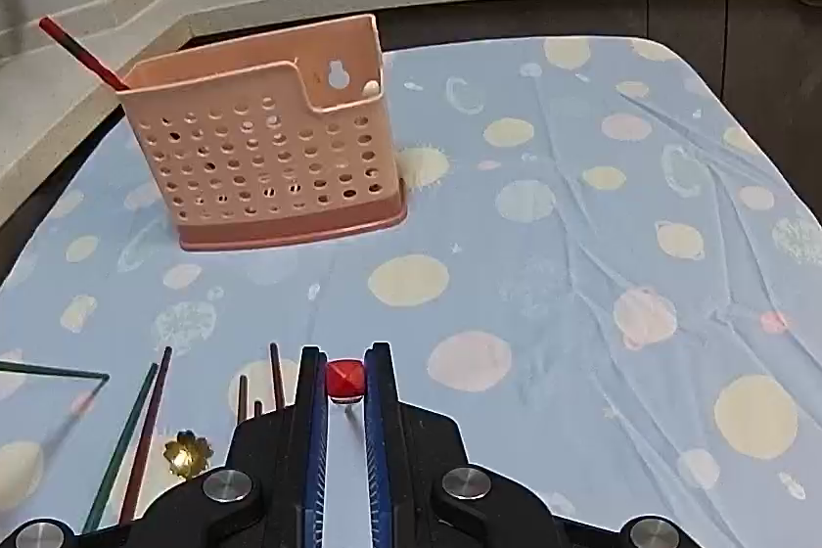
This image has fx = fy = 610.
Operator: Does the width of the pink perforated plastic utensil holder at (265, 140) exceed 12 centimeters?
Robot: Yes.
